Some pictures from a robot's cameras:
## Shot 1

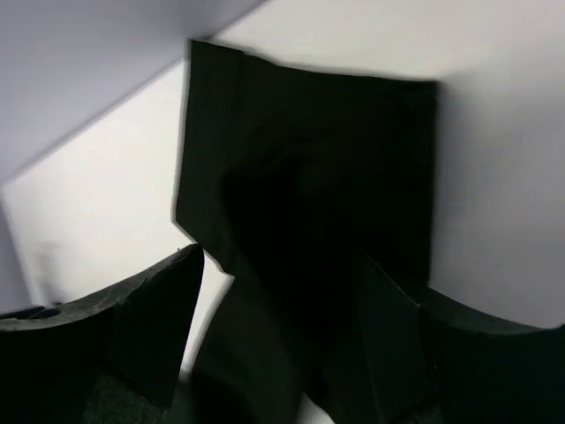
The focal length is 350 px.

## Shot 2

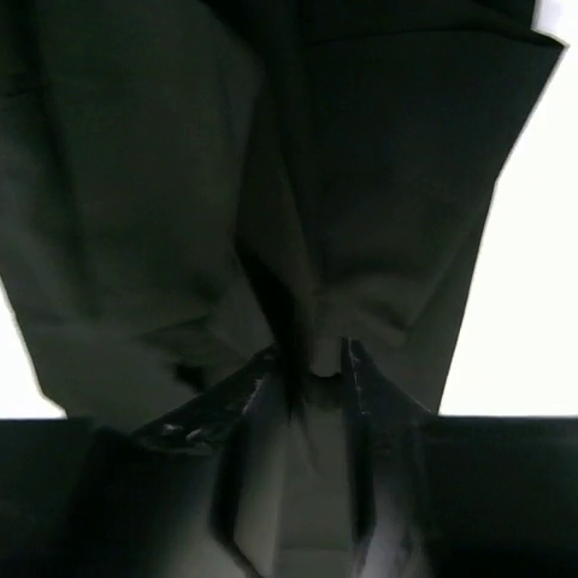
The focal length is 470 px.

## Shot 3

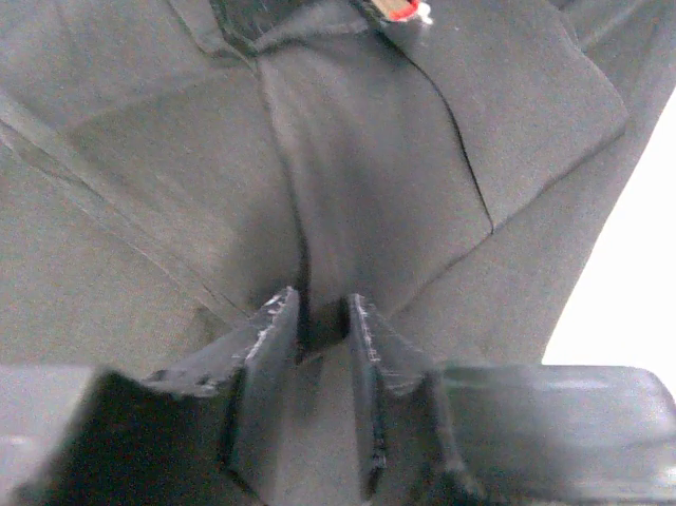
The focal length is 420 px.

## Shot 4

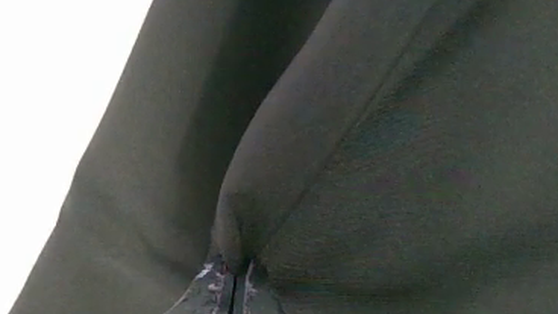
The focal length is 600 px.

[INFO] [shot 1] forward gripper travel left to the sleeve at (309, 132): 3.5 cm.
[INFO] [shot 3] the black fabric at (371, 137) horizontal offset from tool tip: Right 1.9 cm.
